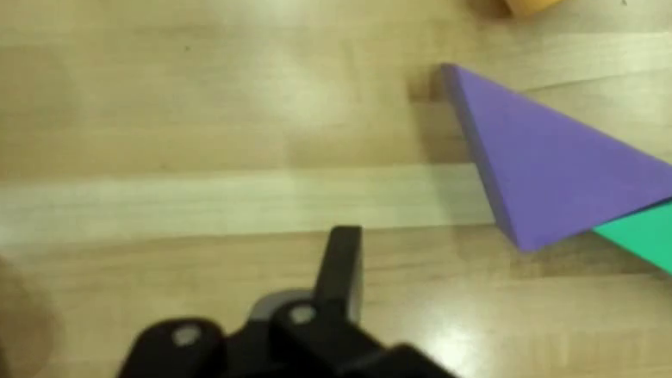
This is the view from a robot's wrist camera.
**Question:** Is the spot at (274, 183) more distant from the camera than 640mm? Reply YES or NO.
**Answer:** NO

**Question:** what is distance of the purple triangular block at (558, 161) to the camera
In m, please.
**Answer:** 0.226

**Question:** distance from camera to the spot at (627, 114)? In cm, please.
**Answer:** 25.3

